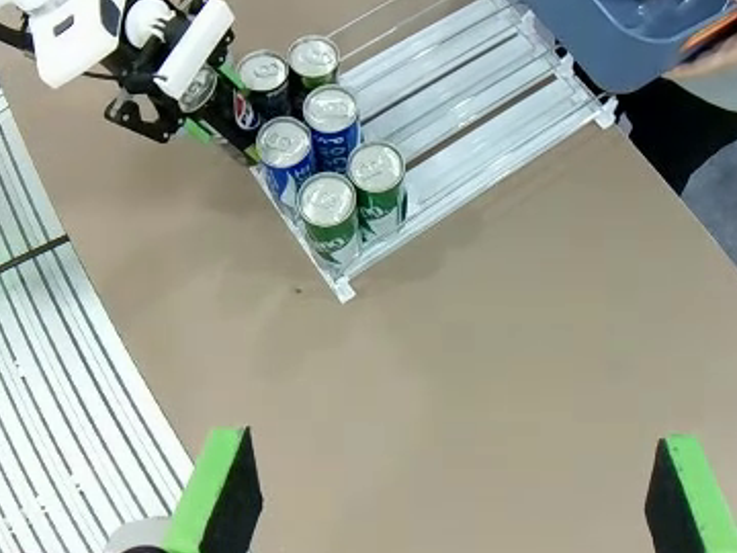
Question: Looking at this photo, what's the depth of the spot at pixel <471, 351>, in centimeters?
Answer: The camera is 74.2 cm from the spot at pixel <471, 351>.

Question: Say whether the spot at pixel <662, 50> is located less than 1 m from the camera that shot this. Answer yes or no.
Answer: Yes.

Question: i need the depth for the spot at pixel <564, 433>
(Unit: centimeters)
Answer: About 71.1 cm.

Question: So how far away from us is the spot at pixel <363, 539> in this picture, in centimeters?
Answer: Close to 69.4 cm.

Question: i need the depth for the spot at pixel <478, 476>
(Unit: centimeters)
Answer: 70.5 cm.

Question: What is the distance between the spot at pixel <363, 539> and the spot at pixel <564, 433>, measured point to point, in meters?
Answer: That's roughly 0.226 m.

